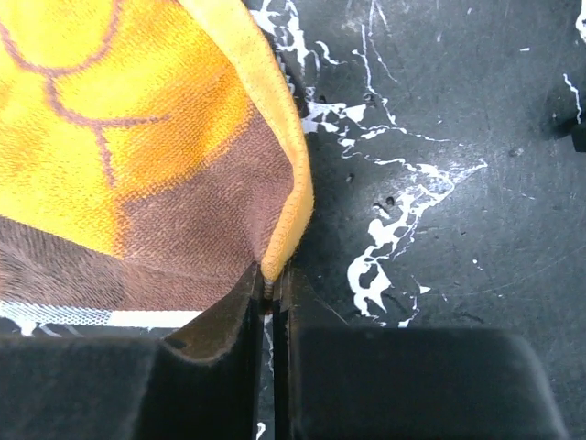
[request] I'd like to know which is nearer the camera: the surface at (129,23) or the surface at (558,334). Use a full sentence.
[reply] When the surface at (129,23) and the surface at (558,334) are compared by distance to the camera, the closer is the surface at (129,23).
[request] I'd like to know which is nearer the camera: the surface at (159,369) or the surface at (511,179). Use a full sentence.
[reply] When the surface at (159,369) and the surface at (511,179) are compared by distance to the camera, the closer is the surface at (159,369).
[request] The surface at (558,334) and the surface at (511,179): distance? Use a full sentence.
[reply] The straight-line distance between the surface at (558,334) and the surface at (511,179) is 0.072 m.
